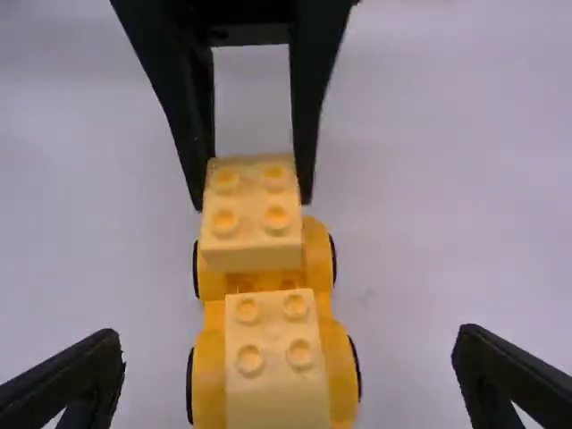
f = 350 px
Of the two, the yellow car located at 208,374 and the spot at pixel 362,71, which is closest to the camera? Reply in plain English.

I'd say the yellow car located at 208,374.

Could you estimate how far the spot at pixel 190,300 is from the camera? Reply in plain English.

Its depth is about 6.5 inches.

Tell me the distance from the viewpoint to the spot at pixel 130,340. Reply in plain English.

Close to 6.0 inches.

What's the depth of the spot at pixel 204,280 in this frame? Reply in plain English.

5.5 inches, roughly.

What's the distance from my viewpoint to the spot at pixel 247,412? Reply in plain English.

The depth is 4.3 inches.

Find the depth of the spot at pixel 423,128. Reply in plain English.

The depth is 9.8 inches.

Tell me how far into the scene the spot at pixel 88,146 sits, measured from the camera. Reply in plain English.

I'd estimate 8.7 inches.

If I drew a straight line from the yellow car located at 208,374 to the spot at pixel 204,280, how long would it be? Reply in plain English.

1.5 inches

